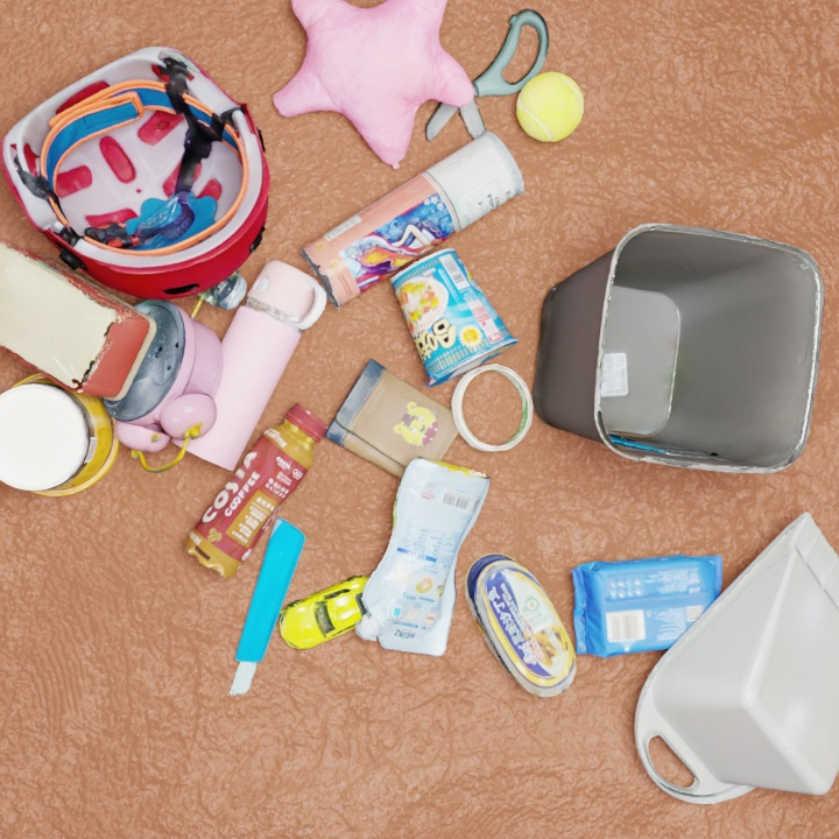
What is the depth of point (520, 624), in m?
1.034
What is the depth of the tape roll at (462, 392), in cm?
105.8
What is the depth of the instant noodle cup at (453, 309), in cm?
102.7
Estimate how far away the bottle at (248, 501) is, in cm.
102.1
